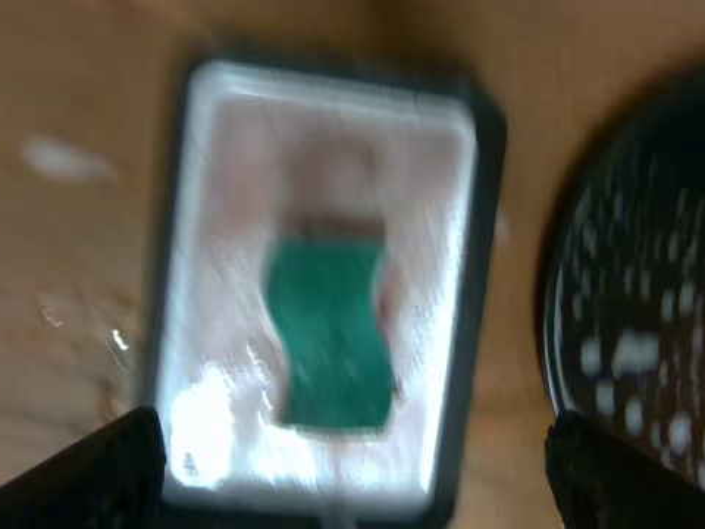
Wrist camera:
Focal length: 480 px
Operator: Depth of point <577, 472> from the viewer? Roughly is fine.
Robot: roughly 83mm
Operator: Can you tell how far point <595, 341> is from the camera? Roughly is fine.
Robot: roughly 317mm
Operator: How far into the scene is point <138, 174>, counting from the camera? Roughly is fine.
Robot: roughly 283mm
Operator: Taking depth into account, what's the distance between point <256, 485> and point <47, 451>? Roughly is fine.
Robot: roughly 126mm
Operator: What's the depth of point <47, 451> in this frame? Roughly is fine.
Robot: roughly 284mm
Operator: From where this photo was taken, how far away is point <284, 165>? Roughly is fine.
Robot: roughly 286mm
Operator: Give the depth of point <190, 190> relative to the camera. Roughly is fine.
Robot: roughly 277mm
